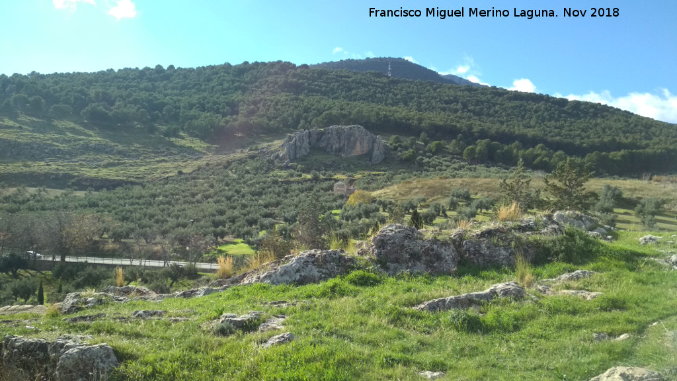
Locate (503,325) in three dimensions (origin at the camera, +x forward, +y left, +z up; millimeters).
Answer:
(5160, -2281, -1860)

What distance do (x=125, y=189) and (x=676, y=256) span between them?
6105cm

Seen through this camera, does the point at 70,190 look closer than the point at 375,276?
No

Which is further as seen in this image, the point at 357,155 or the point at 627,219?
the point at 357,155

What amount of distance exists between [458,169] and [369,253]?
64.3 meters

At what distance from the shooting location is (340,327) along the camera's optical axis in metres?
5.18

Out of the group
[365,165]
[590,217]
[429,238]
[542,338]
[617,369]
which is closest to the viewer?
[617,369]

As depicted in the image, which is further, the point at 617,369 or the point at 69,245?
the point at 69,245

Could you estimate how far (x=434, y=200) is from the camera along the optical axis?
41.7m

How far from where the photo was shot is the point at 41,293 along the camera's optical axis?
59.3 feet

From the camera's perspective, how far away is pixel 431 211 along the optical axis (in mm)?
32812

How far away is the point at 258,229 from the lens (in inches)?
1500

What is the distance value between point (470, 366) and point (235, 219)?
40.0 meters

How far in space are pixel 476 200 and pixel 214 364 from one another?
124 ft

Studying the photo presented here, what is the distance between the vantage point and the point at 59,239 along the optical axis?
102ft

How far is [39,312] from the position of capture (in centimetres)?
734

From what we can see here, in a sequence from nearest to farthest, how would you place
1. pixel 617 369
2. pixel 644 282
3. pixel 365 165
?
pixel 617 369, pixel 644 282, pixel 365 165

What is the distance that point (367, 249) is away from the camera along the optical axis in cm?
882

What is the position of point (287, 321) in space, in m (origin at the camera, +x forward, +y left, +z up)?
(5.31, 0.73, -1.87)

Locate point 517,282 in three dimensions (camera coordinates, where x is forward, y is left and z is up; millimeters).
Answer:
(7000, -3367, -1730)

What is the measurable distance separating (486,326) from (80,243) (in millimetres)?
35726

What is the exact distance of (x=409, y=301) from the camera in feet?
20.4

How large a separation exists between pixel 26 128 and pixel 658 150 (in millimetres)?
118954
